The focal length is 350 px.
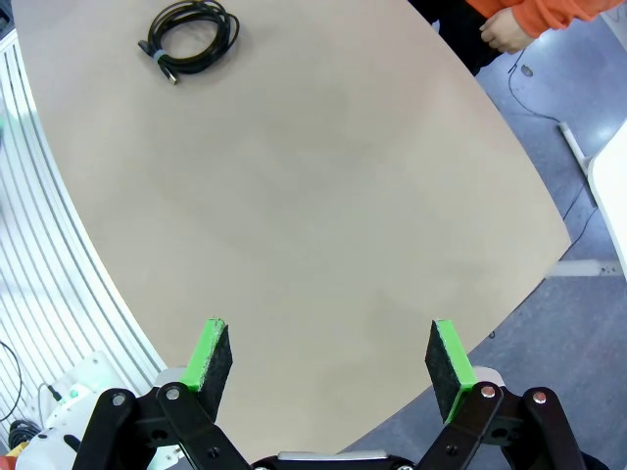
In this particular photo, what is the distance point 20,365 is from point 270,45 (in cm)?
73.5

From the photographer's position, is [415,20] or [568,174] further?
[568,174]

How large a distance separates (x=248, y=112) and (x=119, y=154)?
7.18 inches

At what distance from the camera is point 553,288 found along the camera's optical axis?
142.4 centimetres

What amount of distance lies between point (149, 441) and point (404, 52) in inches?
21.64

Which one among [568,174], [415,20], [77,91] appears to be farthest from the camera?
[568,174]

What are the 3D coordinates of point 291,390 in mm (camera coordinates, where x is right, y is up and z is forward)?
(-29, -182, 416)

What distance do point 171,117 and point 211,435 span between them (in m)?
0.440

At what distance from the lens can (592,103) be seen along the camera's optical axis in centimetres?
157.5

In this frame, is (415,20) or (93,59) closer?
(93,59)

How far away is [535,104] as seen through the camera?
151.5 centimetres

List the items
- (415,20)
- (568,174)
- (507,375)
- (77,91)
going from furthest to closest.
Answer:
(568,174) → (507,375) → (415,20) → (77,91)

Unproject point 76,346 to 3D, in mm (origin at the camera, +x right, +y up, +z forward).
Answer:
(-424, -183, 518)

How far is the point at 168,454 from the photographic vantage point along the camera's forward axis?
20.04 inches

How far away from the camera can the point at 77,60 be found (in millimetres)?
415

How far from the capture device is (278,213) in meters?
0.432

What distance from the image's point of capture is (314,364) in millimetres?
422

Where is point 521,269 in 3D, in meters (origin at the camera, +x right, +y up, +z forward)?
(0.306, -0.039, 0.467)

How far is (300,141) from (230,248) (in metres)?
0.160

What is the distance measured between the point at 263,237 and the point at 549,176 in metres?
1.649

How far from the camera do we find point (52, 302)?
51.8 centimetres

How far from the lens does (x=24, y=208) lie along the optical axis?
0.523 m
